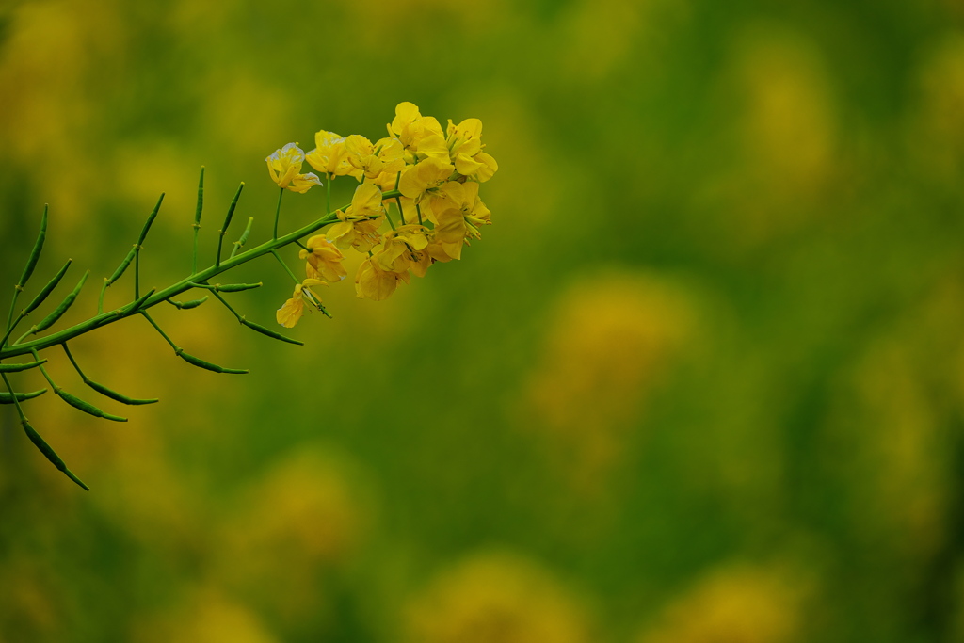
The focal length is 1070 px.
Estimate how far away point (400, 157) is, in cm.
23.5
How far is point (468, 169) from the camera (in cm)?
23.1
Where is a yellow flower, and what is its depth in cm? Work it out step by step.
Pixel: (458, 216)
Opposite edges: (451, 257), (467, 182)
Apparent span = sqrt((467 - 451)^2 + (257 - 182)^2) = 77 px
Physical span ≈ 1.7 cm
Distance = focal length * physical span / apparent span = 1070 * 1.7 / 77 = 23.6 cm
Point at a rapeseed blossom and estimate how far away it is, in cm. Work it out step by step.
Pixel: (392, 202)
Opposite edges: (278, 311), (480, 141)
Apparent span = sqrt((480 - 278)^2 + (311 - 141)^2) = 264 px
Physical span ≈ 5.8 cm
Distance = focal length * physical span / apparent span = 1070 * 5.8 / 264 = 23.5 cm
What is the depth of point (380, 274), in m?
0.243
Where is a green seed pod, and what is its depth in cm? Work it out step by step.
Pixel: (35, 250)
Opposite edges: (23, 287), (46, 206)
Apparent span = sqrt((46 - 23)^2 + (287 - 206)^2) = 84 px
Physical span ≈ 1.8 cm
Distance = focal length * physical span / apparent span = 1070 * 1.8 / 84 = 22.9 cm
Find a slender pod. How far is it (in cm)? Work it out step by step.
Pixel: (103, 387)
Opposite edges: (61, 346), (152, 403)
Apparent span = sqrt((152 - 61)^2 + (403 - 346)^2) = 107 px
Physical span ≈ 2.2 cm
Distance = focal length * physical span / apparent span = 1070 * 2.2 / 107 = 22.0 cm
